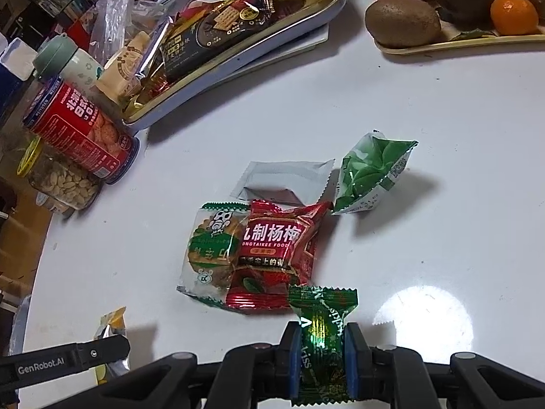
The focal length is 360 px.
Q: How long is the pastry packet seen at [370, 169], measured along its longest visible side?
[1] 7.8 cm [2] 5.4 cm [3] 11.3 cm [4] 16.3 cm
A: [2]
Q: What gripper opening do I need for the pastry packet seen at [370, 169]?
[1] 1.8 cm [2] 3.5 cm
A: [2]
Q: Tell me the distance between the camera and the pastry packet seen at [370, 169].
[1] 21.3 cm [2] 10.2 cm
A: [1]
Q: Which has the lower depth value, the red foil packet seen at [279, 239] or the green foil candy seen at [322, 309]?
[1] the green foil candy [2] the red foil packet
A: [1]
